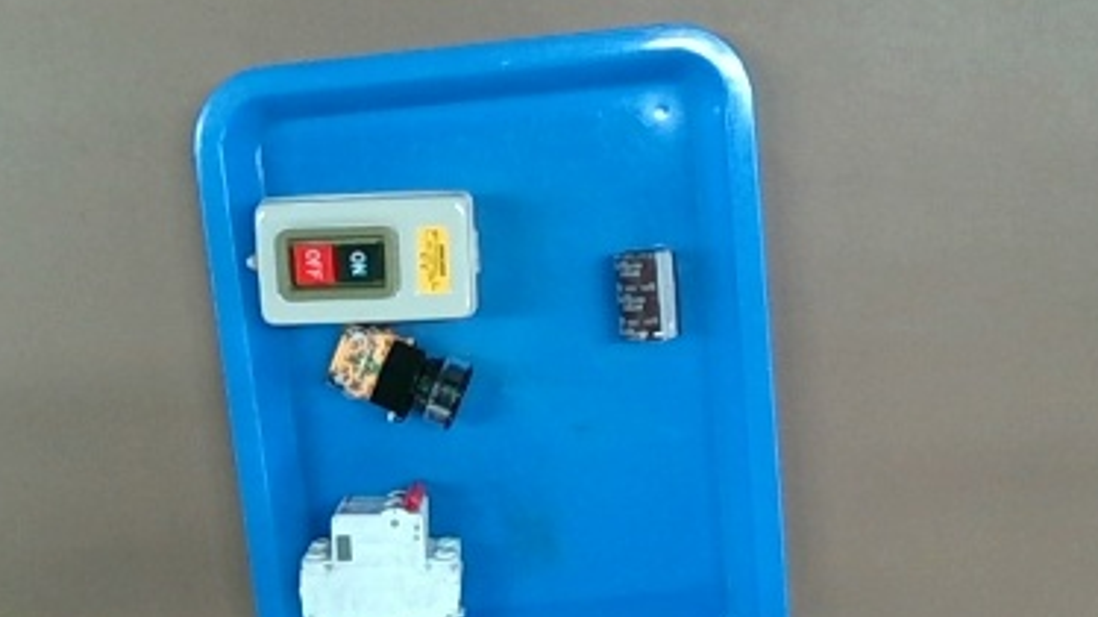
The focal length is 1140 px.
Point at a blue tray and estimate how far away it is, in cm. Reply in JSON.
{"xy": [606, 468], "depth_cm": 58.1}
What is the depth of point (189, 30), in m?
0.552
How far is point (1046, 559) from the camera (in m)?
0.587
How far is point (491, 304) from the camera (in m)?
0.568
